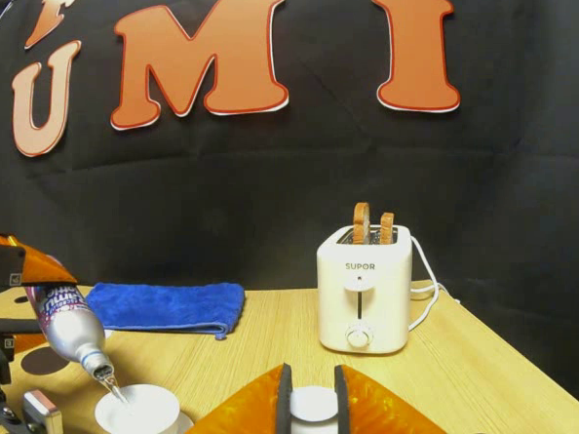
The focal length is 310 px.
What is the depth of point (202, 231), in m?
0.591
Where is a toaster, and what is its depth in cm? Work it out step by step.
Position in the image: (365, 270)
Edges: (318, 289), (409, 289)
Apparent size = 409 − 318 = 91 px
True size ≈ 11.3 cm
Depth = focal length × true size ÷ apparent size = 310 × 11.3 ÷ 91 = 38.5 cm
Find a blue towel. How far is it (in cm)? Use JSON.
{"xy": [135, 307], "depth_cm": 49.8}
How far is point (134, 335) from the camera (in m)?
0.432
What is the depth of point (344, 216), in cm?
57.8
